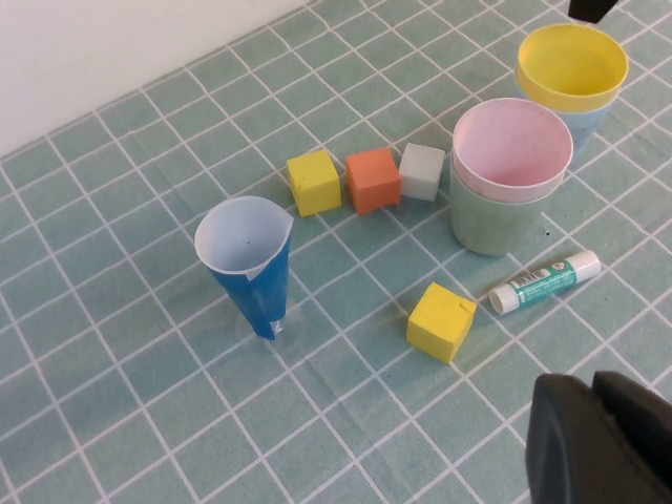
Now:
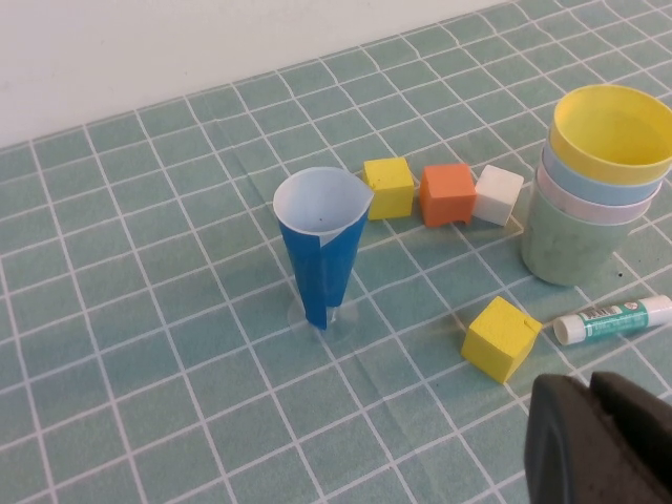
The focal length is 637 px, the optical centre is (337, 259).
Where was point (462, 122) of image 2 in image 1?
[380, 95]
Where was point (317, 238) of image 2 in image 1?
[244, 276]
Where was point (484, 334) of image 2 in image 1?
[423, 324]
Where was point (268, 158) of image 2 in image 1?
[191, 165]
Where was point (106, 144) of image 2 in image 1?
[24, 178]
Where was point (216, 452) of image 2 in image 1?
[188, 481]
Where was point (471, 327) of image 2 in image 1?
[411, 318]
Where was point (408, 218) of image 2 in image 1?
[340, 208]
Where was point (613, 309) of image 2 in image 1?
[542, 272]
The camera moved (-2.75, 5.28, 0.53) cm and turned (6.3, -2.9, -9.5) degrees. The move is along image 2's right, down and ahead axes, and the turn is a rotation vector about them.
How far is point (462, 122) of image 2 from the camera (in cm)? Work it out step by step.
Match in image 1: (380, 95)
Lens distortion: small
With the camera's turn undone = (380, 95) rotated by (-6.3, 2.9, 9.5) degrees = (432, 179)
Disparity in y = 179 - 122 = 57 px
Pixels from centre = 179 - 259 = -80 px
Depth = (focal length · move down - pixels from centre · move ahead) / disparity = (637 · 5.28 - (-80) · 0.53) / 57 = (3363.36 - (-42.4)) / 57 = 3405.76 / 57 = 59.8 cm
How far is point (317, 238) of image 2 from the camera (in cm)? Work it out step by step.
Match in image 1: (244, 276)
Lens distortion: small
With the camera's turn undone = (244, 276) rotated by (-6.3, 2.9, 9.5) degrees = (269, 333)
Disparity in y = 333 - 238 = 95 px
Pixels from centre = 333 - 259 = 74 px
Depth = (focal length · move down - pixels from centre · move ahead) / disparity = (637 · 5.28 - 74 · 0.53) / 95 = (3363.36 - 39.22) / 95 = 3324.14 / 95 = 35.0 cm
